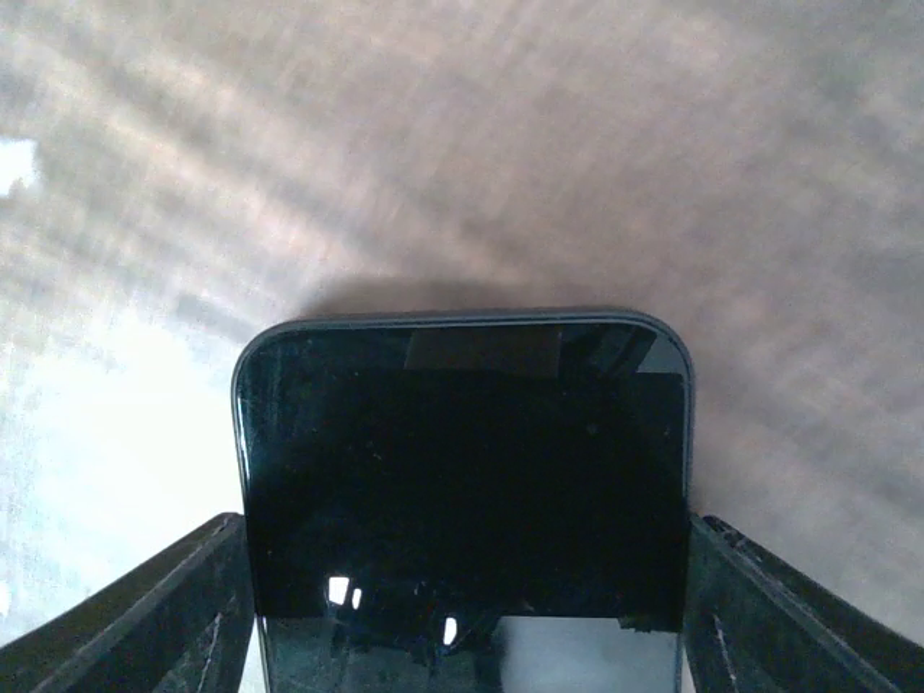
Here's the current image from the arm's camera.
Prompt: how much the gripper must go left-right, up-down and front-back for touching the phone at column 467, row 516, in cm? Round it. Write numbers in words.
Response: Left: zero centimetres, up: one centimetre, back: zero centimetres

